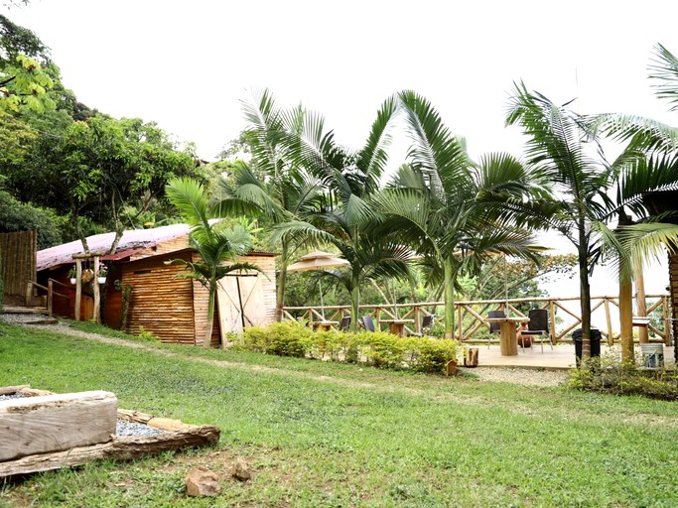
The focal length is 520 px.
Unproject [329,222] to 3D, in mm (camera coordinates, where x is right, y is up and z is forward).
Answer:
(-217, 688, 11431)

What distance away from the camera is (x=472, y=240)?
10.2 m

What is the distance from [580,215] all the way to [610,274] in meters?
0.99

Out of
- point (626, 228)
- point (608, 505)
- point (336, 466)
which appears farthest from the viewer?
point (626, 228)

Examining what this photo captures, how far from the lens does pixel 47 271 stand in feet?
60.9

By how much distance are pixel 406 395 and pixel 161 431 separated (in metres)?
3.53

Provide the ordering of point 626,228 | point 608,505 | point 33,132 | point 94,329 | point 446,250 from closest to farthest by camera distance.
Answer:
1. point 608,505
2. point 626,228
3. point 446,250
4. point 94,329
5. point 33,132

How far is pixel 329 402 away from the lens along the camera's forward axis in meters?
6.22

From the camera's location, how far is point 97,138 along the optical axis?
50.6ft

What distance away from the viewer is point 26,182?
16096 millimetres

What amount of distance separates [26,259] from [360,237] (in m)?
10.9

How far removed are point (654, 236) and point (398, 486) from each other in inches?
204

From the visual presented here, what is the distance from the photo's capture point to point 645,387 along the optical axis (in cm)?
697

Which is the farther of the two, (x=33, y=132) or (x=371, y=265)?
(x=33, y=132)

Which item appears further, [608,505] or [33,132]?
[33,132]

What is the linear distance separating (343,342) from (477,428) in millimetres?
5422

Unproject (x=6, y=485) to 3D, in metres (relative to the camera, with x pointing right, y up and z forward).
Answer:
(-1.96, -1.37, 3.08)

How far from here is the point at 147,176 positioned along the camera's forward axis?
1568 cm

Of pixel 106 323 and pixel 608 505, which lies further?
pixel 106 323

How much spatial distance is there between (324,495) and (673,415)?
465 cm

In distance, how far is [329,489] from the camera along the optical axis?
3.31 meters

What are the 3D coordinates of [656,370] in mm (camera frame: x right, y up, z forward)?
(4474, -1642, 7298)

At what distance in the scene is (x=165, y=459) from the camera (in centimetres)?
365
